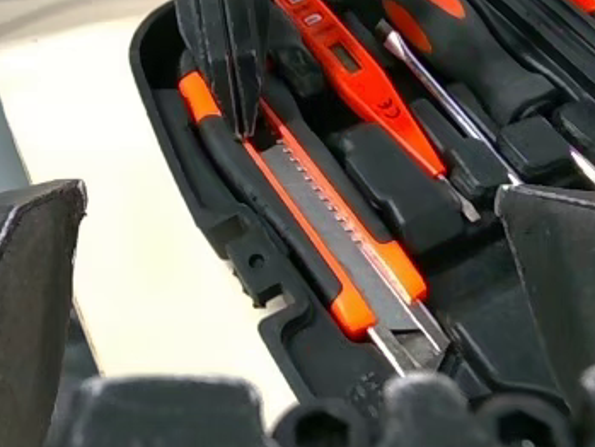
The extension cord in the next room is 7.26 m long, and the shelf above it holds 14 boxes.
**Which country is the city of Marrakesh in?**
Marrakesh is in Morocco.

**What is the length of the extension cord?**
7.26 m

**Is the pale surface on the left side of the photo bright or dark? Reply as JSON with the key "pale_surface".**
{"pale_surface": "bright"}

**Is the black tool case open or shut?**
The black tool case is open, with the tools inside exposed.

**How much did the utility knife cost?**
Can't tell from the photo.

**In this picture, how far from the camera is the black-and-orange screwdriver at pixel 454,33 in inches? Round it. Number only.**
10

